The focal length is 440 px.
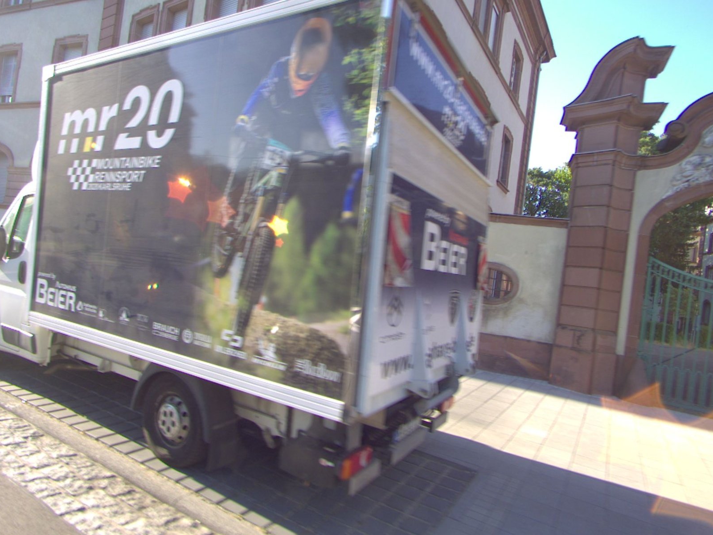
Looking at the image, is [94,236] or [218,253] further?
[94,236]

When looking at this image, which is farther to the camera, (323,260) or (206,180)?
(206,180)

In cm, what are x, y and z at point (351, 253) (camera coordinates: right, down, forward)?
(-3, -7, 233)

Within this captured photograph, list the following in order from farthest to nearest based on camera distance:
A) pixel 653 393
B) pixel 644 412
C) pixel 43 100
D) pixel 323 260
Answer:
1. pixel 653 393
2. pixel 644 412
3. pixel 43 100
4. pixel 323 260

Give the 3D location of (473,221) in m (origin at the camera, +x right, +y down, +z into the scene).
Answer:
(0.98, -0.37, 3.74)

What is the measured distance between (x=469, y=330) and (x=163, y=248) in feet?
8.30

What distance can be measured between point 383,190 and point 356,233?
0.85 feet

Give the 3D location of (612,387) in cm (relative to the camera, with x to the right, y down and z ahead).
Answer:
(451, 204, 788)

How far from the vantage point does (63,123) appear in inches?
150

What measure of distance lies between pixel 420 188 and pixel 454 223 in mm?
754

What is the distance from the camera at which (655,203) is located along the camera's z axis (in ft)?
26.4

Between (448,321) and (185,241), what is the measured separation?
1.99 metres

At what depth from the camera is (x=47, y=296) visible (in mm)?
3796

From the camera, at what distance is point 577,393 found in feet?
25.5

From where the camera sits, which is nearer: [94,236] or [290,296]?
[290,296]

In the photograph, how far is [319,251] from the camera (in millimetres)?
2441

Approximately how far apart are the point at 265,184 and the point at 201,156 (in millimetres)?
579

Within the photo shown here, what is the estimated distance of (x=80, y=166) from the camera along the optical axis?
11.9 feet

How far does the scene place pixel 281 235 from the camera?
2.57 m

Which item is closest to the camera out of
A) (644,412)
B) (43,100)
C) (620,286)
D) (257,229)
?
(257,229)

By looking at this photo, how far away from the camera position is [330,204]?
2.39 metres

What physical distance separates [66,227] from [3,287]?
65.5 inches

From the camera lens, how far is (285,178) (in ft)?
8.39
